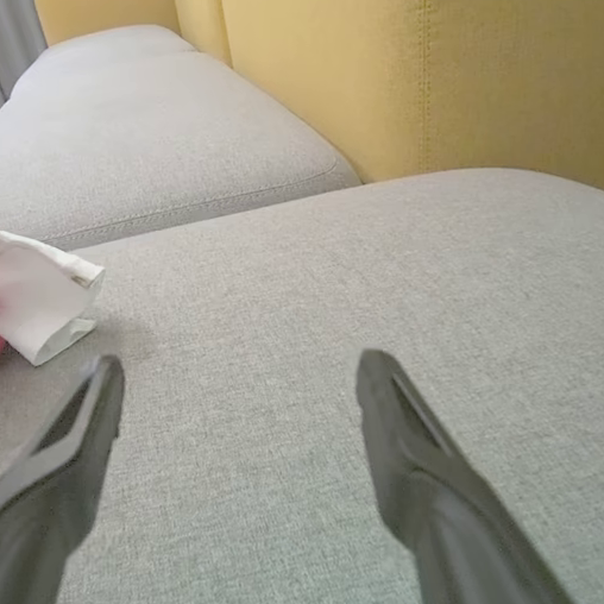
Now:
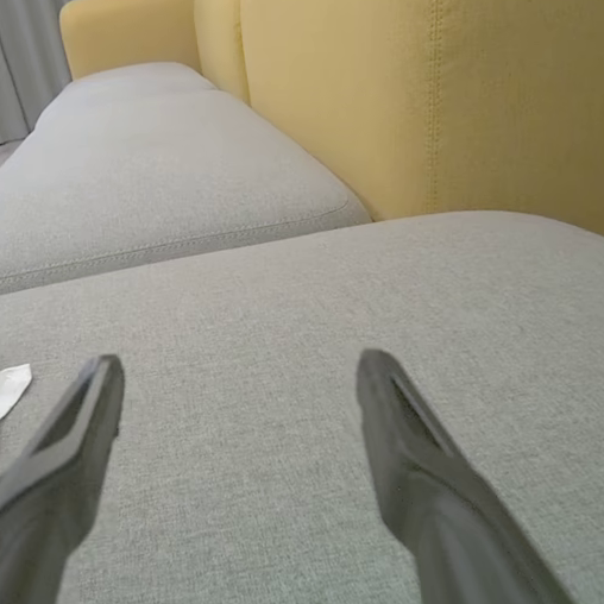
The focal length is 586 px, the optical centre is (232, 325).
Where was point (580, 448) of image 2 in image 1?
[597, 426]
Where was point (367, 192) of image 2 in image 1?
[356, 152]
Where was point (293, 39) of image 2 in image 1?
out of view
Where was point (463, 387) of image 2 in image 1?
[466, 361]
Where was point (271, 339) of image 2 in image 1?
[258, 315]
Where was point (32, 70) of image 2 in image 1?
[7, 40]
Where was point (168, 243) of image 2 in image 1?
[148, 214]
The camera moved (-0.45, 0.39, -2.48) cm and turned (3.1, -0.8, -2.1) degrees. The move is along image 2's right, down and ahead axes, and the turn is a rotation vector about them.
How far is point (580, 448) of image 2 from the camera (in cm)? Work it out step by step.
Same point in image 1: (597, 426)
Lens distortion: small
With the camera's turn undone = (597, 426) rotated by (-3.1, 0.8, 2.1) degrees = (608, 474)
Disparity in x = 608 − 580 = 28 px
Pixels from centre = 608 − 232 = 376 px
Depth = (focal length × move right − pixels from centre × move ahead) / disparity = (586 × (-0.45) − 376 × (-2.48)) / 28 = (-263.7 − (-932.48)) / 28 = 668.78 / 28 = 23.9 cm
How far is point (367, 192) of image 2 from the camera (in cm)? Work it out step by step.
Same point in image 1: (356, 152)
Lens distortion: small
With the camera's turn undone = (356, 152) rotated by (-3.1, 0.8, 2.1) degrees = (368, 190)
Disparity in y = 190 − 192 = -2 px, too small to triangulate
Depth ≈ 73.1 cm
